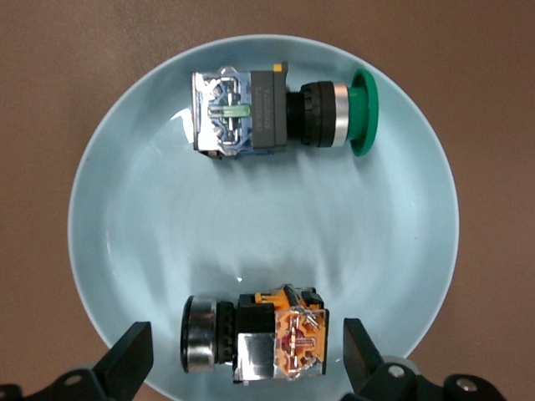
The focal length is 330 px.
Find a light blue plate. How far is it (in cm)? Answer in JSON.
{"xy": [170, 223], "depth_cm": 16.7}
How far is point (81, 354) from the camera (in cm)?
17.3
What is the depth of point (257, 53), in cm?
14.8
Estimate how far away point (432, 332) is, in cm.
18.3
